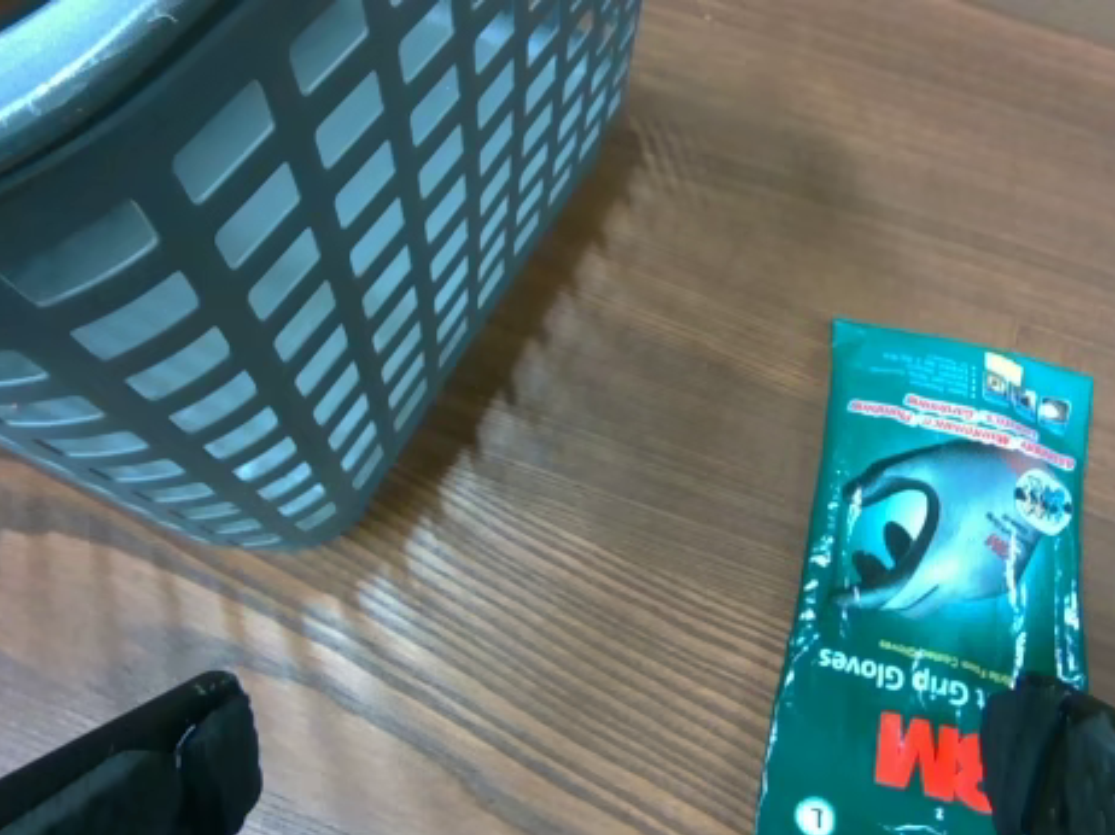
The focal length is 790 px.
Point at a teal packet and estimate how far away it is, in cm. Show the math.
Location: (937, 602)
Edge pixels: (801, 593), (1082, 638)
Size in the image = √((1082 − 801)² + (638 − 593)²) = 285 px
Physical size ≈ 12.8 cm
Distance from the camera = focal length × physical size / size in the image = 790 × 12.8 / 285 = 35.5 cm
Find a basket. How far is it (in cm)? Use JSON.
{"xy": [203, 218], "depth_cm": 16.4}
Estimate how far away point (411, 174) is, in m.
0.24
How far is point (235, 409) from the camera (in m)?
0.22
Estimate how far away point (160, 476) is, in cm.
23.0
